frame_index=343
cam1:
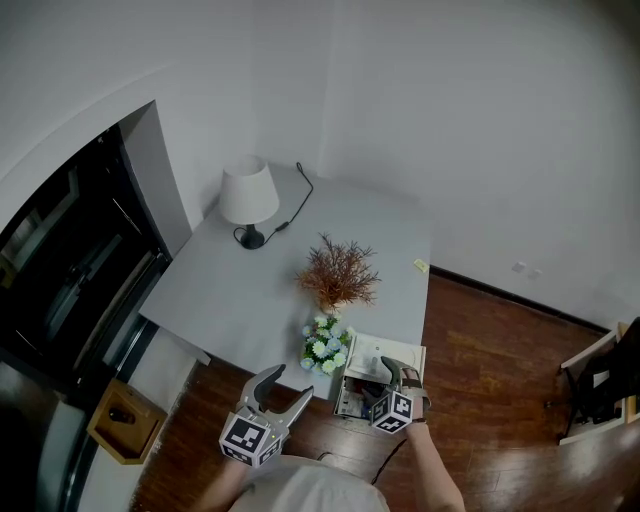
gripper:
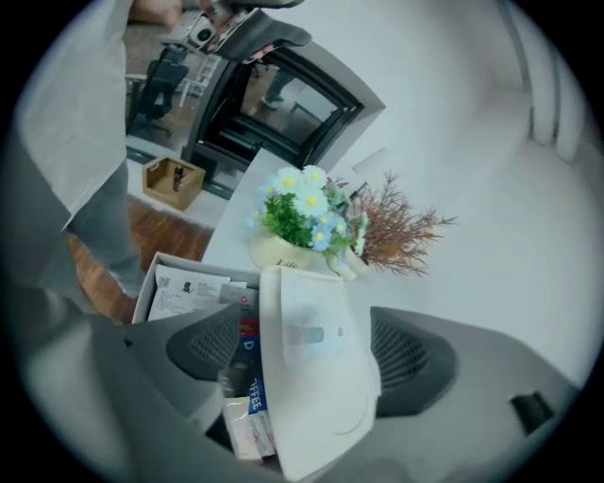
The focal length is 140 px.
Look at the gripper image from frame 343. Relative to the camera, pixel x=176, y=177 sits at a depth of 82.1 cm.
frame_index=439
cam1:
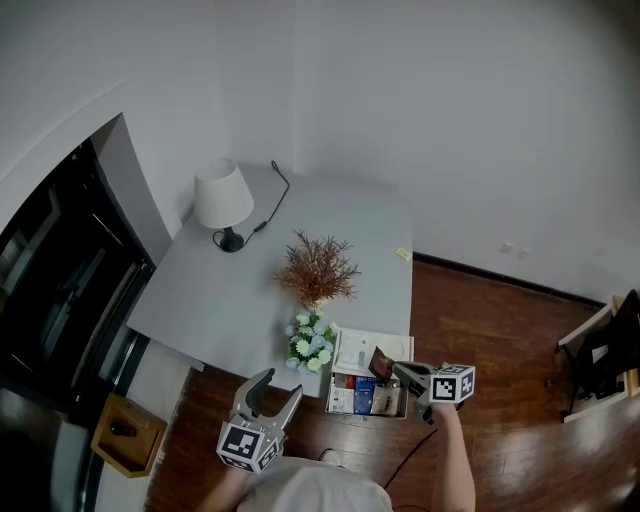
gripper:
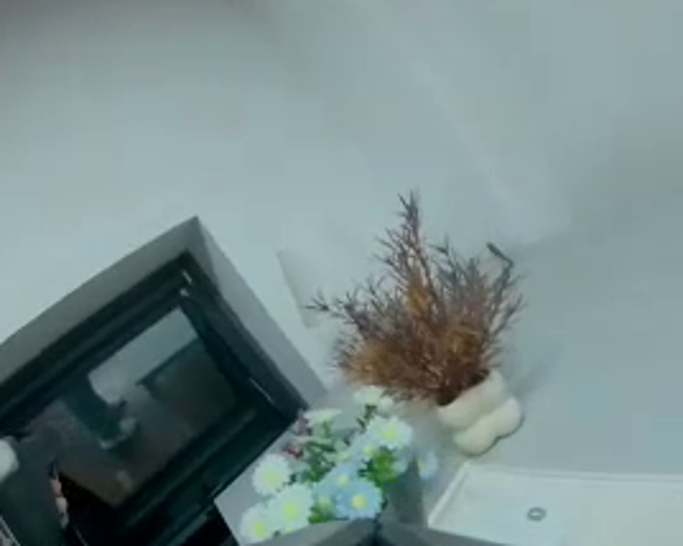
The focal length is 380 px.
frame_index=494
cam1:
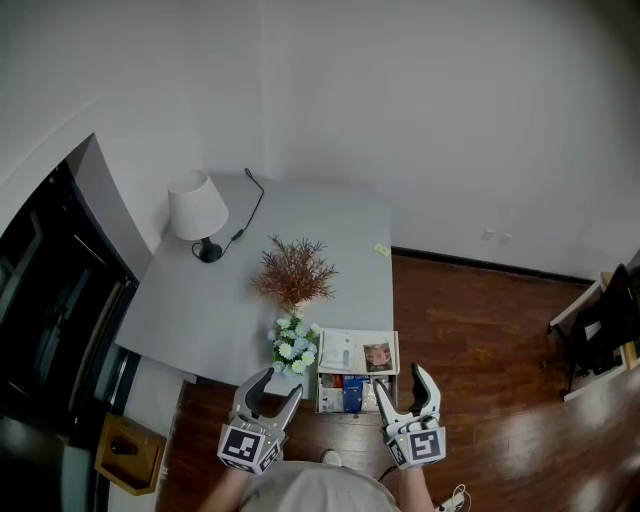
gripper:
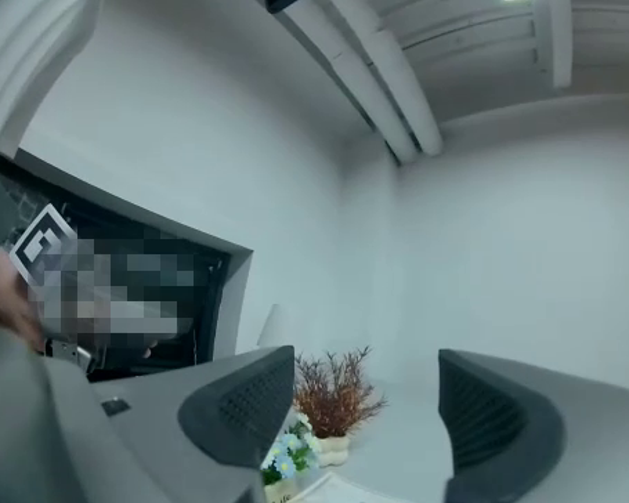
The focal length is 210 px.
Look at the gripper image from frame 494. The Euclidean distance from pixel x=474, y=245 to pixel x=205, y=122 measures 160.5 cm.
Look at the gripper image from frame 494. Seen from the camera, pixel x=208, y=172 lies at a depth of 93.0 cm.
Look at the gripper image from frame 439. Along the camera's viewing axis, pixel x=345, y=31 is 110.0 cm out.
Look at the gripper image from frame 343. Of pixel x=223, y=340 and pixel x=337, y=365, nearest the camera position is pixel x=223, y=340.
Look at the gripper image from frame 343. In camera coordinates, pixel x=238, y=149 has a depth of 113.0 cm.
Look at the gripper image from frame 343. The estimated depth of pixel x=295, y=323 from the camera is 14.6 cm.
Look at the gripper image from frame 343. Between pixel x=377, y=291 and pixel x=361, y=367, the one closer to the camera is pixel x=361, y=367.
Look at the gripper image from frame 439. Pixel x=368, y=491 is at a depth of 25.6 cm.
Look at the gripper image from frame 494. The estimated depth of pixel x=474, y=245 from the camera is 98.6 cm.
